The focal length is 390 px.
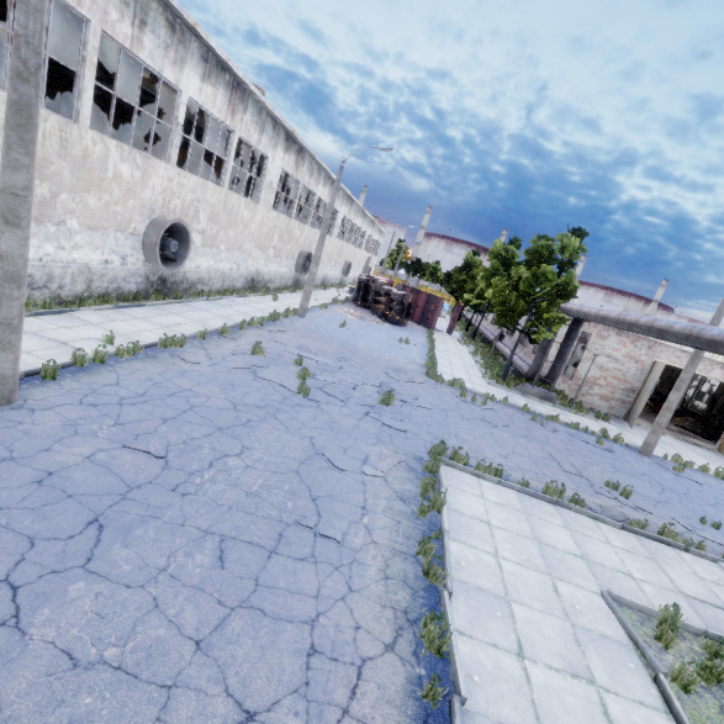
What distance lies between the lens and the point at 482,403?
55.0 feet

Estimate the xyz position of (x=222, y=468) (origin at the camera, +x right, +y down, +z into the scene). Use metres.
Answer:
(-2.54, 1.93, 7.26)

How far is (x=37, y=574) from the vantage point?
444 cm

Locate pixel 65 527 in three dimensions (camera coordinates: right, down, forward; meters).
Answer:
(-3.77, 2.10, 5.11)

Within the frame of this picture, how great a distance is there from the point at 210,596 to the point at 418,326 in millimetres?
33574

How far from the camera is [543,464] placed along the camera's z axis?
1239 cm

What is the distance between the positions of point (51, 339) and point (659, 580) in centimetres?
1510

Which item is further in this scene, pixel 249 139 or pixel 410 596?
pixel 249 139

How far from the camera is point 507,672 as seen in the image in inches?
196

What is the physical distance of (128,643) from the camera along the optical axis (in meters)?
4.04

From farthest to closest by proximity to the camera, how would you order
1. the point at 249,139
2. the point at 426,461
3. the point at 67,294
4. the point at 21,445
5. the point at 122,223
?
the point at 249,139
the point at 122,223
the point at 67,294
the point at 426,461
the point at 21,445

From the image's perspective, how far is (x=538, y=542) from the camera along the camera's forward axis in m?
8.05

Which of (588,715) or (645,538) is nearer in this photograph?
(588,715)

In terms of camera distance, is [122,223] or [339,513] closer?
[339,513]

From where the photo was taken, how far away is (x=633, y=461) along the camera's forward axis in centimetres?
1574

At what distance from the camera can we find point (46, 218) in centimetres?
1146

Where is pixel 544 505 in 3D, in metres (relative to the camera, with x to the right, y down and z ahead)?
(4.55, 3.55, 9.72)

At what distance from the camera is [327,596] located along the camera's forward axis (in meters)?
5.28

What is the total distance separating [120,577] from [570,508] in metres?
9.72

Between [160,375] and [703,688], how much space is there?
11.9 m

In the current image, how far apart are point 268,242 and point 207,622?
2478cm

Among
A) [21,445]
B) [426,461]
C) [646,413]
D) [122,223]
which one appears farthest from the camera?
[646,413]

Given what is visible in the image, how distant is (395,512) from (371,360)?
447 inches
